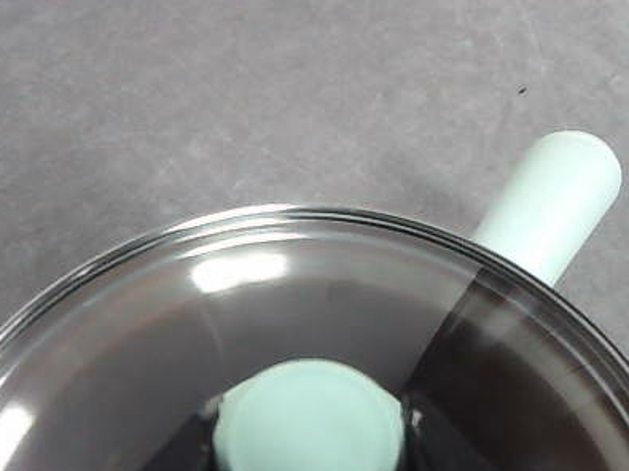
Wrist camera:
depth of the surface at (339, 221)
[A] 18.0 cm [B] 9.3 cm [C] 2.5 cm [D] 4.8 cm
A
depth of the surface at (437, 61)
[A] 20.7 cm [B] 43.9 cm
B
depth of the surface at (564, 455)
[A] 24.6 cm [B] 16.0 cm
B
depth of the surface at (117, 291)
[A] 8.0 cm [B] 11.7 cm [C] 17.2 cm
C
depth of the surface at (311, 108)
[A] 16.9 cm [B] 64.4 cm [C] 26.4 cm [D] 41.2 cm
D
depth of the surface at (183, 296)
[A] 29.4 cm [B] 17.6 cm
B
